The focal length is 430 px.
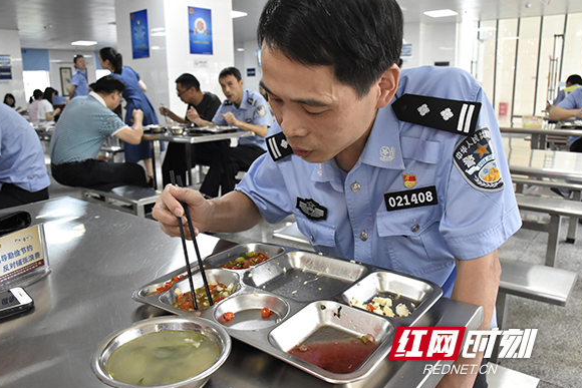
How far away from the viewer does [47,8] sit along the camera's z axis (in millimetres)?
9693

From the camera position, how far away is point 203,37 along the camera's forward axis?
6.97 meters

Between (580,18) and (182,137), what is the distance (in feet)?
41.9

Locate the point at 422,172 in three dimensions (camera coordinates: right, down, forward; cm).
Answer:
(33, -5, 108)

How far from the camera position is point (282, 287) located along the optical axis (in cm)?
104

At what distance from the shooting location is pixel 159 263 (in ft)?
3.96

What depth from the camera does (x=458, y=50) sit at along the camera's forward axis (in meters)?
13.7

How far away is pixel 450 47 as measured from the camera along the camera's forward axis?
13444mm

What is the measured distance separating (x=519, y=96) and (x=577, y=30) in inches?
93.8

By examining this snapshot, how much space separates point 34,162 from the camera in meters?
2.89

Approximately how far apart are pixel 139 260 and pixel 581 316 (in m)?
2.34

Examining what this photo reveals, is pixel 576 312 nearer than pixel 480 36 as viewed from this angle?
Yes

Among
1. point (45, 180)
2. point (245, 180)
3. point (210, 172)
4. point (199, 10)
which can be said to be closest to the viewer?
point (245, 180)

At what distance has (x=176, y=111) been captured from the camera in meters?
6.99

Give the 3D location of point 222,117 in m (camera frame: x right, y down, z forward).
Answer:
(-0.80, -0.89, 5.06)

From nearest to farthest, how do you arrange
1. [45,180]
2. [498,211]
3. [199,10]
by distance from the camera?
1. [498,211]
2. [45,180]
3. [199,10]

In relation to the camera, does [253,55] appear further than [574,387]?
Yes

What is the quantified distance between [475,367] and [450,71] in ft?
2.32

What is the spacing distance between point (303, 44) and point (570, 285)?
1.57 metres

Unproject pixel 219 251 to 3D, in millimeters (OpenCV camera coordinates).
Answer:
(-209, 166, 1263)

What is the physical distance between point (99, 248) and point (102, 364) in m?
0.73

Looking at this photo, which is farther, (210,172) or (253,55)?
(253,55)

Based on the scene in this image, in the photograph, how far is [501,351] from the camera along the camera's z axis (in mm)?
1716
